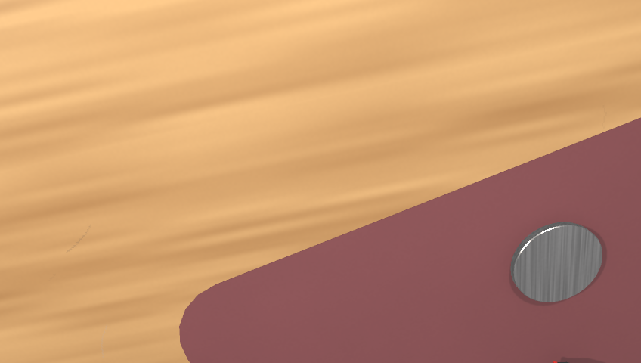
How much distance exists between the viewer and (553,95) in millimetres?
87

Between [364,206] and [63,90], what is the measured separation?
0.065m

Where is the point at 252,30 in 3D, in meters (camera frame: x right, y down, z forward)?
(-0.013, -0.028, 0.080)

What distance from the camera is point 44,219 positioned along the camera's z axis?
0.091 meters

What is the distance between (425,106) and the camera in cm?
8.6

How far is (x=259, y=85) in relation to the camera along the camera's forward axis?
0.083 meters

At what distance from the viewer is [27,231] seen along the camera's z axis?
92mm

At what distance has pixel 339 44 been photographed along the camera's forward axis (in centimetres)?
8.1

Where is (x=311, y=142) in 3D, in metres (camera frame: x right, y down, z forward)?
(-0.002, -0.008, 0.088)

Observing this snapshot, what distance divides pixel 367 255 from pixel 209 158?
0.042 m

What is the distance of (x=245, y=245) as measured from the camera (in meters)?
0.096

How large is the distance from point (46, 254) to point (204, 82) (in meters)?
0.054

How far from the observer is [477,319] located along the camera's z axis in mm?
106

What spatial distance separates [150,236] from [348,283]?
47mm
